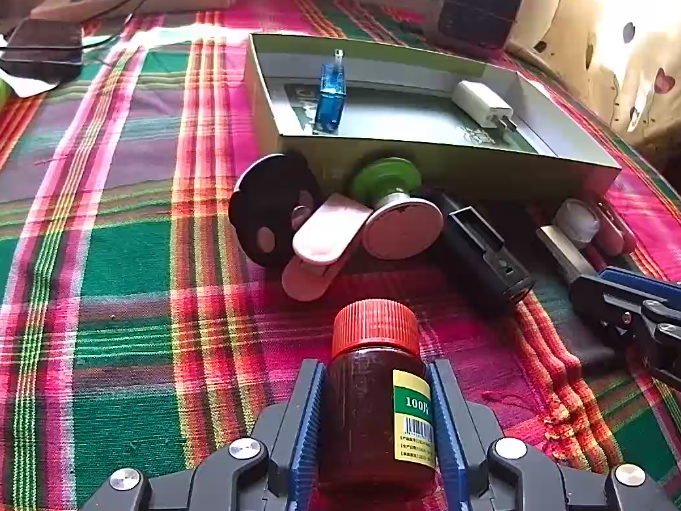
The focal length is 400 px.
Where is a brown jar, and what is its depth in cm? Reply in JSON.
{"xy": [375, 427], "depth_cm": 9.3}
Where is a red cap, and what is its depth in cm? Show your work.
Location: (371, 320)
Edge pixels: (333, 328), (417, 327)
Size in pixels = sqrt((417 - 333)**2 + (328 - 327)**2) = 84 px
True size ~ 2.5 cm
Depth = focal length * true size / size in pixels = 400 * 2.5 / 84 = 11.9 cm
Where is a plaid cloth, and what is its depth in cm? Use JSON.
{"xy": [63, 314], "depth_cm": 11.6}
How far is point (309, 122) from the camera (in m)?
0.23
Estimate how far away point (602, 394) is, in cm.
15.5
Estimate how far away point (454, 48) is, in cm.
44.5
